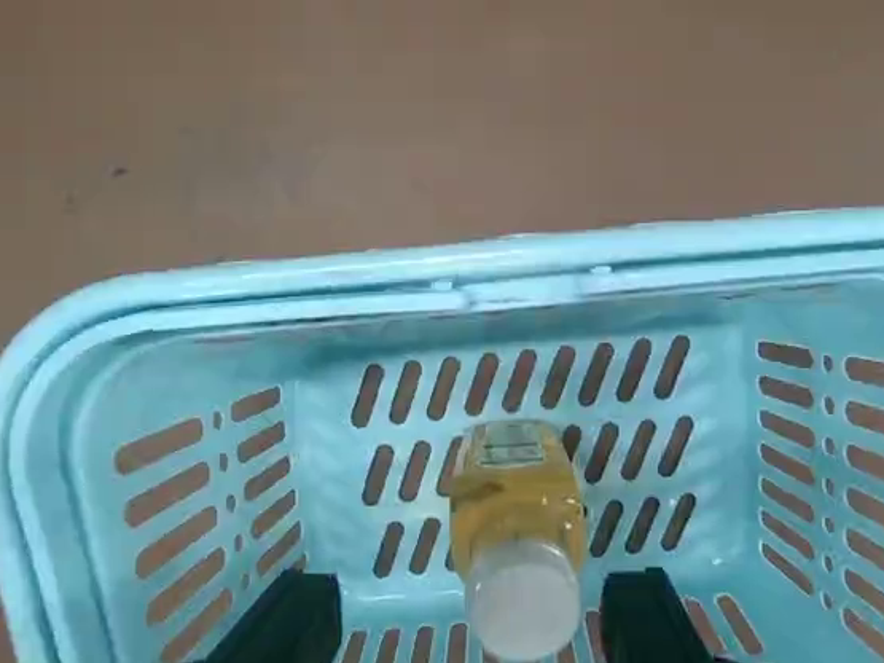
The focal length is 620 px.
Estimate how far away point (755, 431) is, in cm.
34.5
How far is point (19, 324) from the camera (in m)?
0.343
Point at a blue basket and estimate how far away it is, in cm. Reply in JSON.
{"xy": [478, 287], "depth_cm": 17.9}
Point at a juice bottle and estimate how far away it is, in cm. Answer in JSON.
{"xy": [513, 526], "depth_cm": 23.0}
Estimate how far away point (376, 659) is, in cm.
33.0
